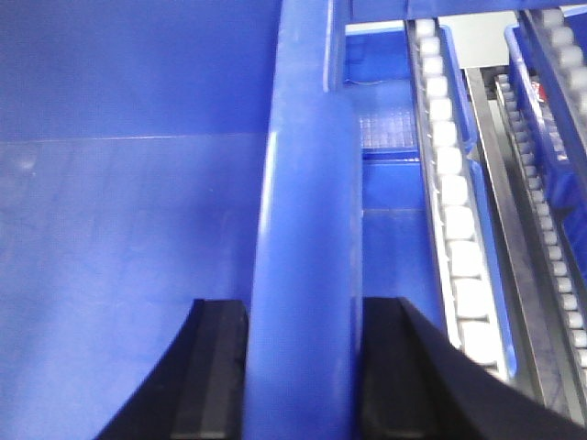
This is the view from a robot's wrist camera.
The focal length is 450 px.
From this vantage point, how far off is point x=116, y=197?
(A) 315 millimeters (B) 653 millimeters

A

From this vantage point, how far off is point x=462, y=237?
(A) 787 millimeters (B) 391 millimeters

B

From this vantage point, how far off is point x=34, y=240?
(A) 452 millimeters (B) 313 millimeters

B

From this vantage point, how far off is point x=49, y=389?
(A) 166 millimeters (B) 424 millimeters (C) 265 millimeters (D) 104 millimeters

C

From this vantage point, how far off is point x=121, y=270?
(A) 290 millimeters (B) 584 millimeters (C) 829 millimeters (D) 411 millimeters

A

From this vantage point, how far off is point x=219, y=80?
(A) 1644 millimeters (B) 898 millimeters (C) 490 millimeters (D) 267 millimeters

D

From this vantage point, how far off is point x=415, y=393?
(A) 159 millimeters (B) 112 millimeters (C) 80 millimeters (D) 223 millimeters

C

